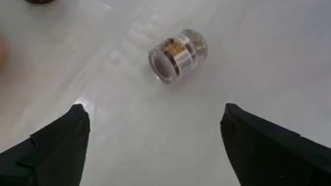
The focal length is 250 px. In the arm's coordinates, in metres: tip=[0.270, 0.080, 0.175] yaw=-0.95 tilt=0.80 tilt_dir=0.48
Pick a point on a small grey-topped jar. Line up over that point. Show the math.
Small grey-topped jar: at (178, 54)
Where the gripper would land: (119, 161)
Gap right in the image ≈ 0.051 m
Gap up in the image ≈ 0.095 m
Image right, in the arm's axes = (cos(yaw), sin(yaw)) = (cos(-0.95), sin(-0.95)) = (0.582, -0.813)
Image up, in the arm's axes = (-sin(yaw), cos(yaw)) = (0.813, 0.582)
Move = gap right * image right + gap up * image up = 0.051 * (0.582, -0.813) + 0.095 * (0.813, 0.582) = (0.107, 0.014) m
Goal = tip + move = (0.270, 0.080) + (0.107, 0.014) = (0.377, 0.094) m
Distance to move = sqrt(0.107^2 + 0.014^2) = 0.108 m
Lined up before moving (within 0.02 m)? 0.108 >= 0.02, so no
